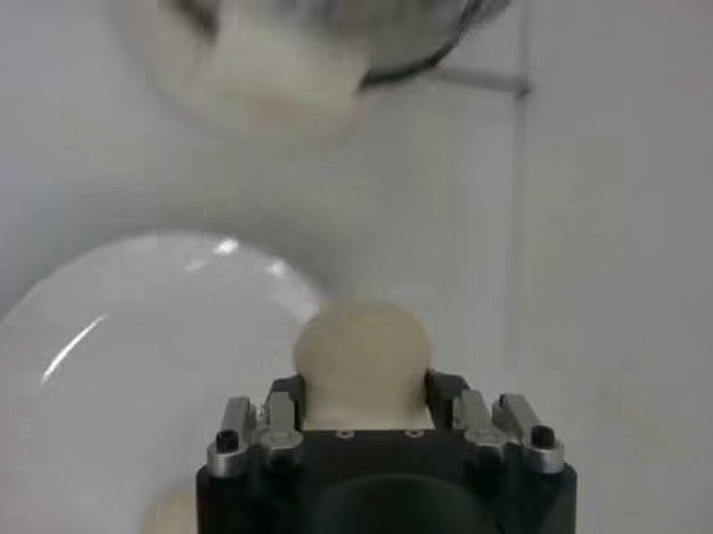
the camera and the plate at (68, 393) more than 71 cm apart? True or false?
false
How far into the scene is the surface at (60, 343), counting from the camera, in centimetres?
~35.7 cm
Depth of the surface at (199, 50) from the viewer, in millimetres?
~295 mm
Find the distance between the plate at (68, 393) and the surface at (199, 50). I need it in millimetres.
~271 mm
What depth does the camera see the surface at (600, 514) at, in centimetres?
~43.6 cm
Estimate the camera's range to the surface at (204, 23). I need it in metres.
~0.282 m
